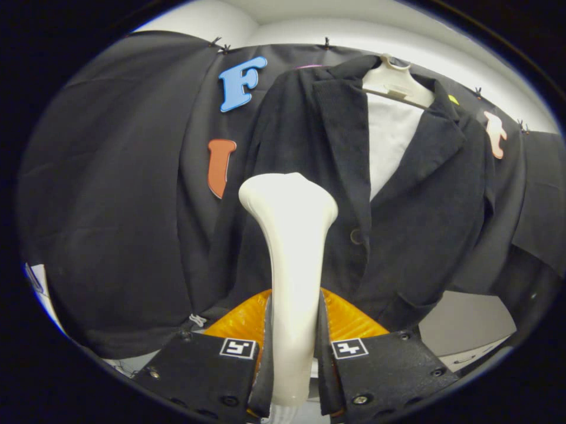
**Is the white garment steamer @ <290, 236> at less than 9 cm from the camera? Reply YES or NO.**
NO

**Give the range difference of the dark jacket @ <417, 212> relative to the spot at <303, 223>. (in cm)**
The depth gap between the spot at <303, 223> and the farther dark jacket @ <417, 212> is 5.3 cm.

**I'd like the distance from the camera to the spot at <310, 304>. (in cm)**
The camera's distance to the spot at <310, 304> comes out to 10.7 cm.

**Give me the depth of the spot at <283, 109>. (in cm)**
From the lens, the spot at <283, 109> is about 21.8 cm away.

